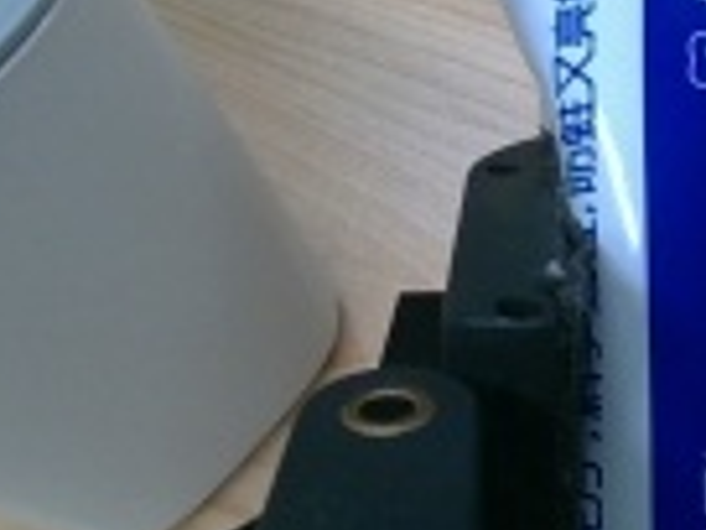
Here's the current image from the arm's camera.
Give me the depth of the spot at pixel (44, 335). 166mm
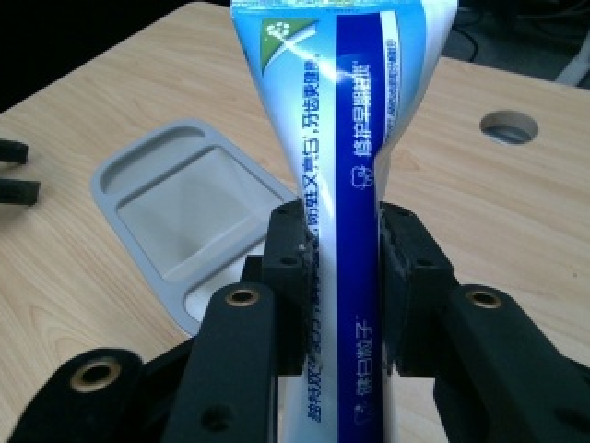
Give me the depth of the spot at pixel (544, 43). 1472mm
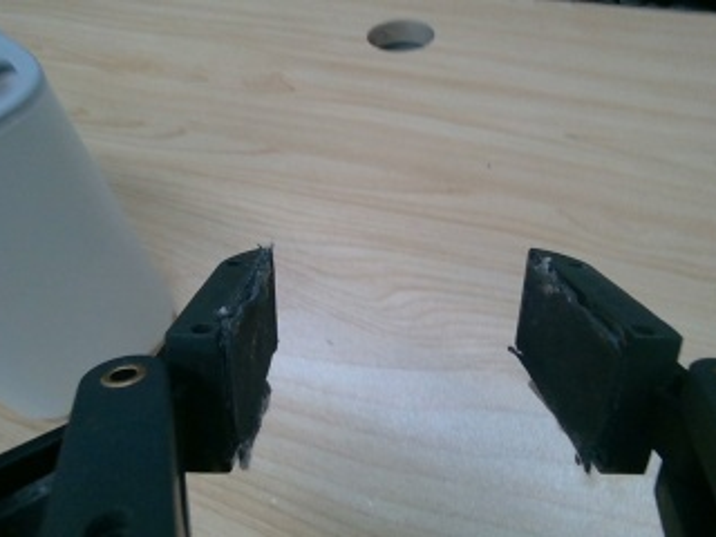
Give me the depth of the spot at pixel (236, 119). 305mm
